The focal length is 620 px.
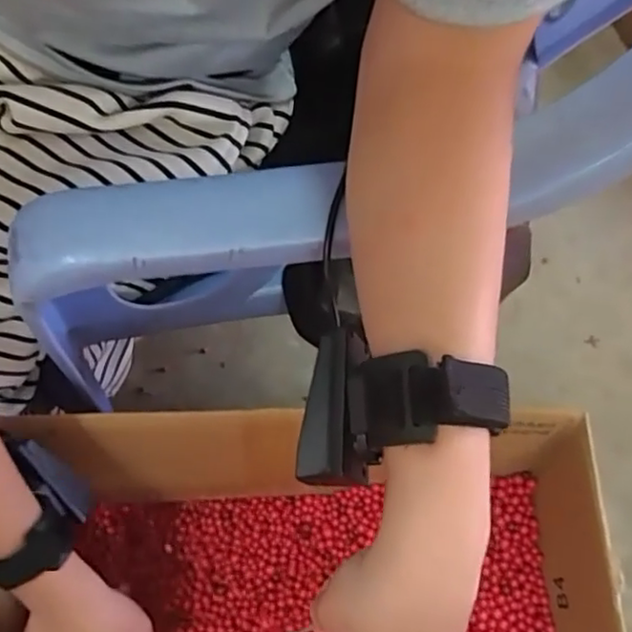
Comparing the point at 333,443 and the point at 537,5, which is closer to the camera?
the point at 537,5

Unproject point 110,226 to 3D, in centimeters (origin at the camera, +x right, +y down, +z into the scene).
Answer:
(-9.4, -4.0, 28.3)

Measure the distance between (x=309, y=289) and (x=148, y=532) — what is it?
25.6cm

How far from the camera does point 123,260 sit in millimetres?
285

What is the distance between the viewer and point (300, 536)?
0.505m

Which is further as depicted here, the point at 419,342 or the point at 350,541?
the point at 350,541

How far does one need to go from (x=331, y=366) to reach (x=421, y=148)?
97 millimetres

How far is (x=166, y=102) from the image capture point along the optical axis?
1.291ft

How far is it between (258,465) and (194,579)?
0.413 feet

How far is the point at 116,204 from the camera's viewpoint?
0.285 m

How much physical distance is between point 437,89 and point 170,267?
0.136m

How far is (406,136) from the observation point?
0.831 feet

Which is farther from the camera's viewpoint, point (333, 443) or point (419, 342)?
point (333, 443)

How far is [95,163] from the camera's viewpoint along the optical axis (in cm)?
38.4

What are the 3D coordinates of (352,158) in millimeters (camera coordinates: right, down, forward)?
(15, -67, 285)

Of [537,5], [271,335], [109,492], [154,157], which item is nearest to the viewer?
[537,5]

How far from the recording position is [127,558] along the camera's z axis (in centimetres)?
51.2

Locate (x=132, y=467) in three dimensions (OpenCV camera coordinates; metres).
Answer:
(-0.140, 0.115, 0.449)

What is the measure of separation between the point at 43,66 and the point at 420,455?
33.3 cm

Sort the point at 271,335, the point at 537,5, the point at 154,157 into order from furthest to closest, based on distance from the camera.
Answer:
the point at 271,335 → the point at 154,157 → the point at 537,5

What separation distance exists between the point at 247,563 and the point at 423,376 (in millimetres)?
342

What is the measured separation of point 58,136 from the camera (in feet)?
1.291

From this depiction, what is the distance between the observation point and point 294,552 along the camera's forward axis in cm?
50.0
